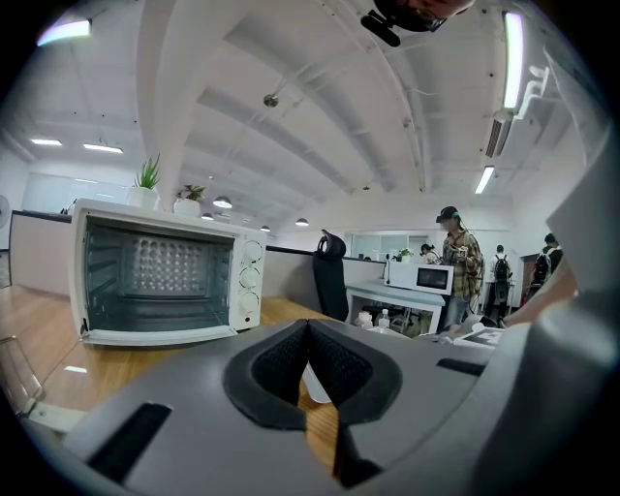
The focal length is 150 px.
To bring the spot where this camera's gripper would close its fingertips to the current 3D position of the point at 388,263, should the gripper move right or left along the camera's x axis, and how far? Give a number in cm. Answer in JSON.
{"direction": "right", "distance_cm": 82.0}

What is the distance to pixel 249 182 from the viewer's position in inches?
184.53

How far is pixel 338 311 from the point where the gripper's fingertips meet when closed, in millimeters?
832

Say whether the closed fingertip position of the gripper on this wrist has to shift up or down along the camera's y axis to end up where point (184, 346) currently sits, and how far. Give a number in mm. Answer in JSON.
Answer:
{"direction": "down", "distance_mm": 143}

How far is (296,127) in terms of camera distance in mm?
2636

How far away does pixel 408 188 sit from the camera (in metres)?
4.190

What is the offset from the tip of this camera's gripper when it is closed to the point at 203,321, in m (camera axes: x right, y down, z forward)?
(-0.256, 0.124, 0.185)

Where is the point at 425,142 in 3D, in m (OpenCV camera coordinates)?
(2.365, -2.093, 2.011)

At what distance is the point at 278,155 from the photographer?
137.96 inches

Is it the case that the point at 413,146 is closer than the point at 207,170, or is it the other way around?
the point at 413,146

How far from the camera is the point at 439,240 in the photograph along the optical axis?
3.814m

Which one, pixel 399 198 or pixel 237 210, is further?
pixel 237 210

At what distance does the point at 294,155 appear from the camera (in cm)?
345.0

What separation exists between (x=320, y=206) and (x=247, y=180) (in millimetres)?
3117

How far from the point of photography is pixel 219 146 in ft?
9.872

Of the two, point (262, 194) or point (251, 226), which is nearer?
point (262, 194)

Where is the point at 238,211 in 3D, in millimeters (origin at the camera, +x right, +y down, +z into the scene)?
(-2855, -1605, 5864)

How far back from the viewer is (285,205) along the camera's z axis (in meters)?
6.293

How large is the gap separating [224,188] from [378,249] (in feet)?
20.990

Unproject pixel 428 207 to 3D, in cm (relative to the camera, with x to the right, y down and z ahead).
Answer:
(401.2, -134.7, 385.3)

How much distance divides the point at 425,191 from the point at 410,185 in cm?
56.9

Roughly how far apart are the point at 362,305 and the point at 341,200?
514.7 cm

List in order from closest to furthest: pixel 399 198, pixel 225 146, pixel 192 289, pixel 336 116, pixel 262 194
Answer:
pixel 192 289, pixel 336 116, pixel 225 146, pixel 399 198, pixel 262 194

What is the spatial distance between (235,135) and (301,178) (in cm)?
246.9

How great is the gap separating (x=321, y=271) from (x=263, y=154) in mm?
3980

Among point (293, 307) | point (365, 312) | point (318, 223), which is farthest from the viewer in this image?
point (318, 223)

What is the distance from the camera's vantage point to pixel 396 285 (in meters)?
1.257
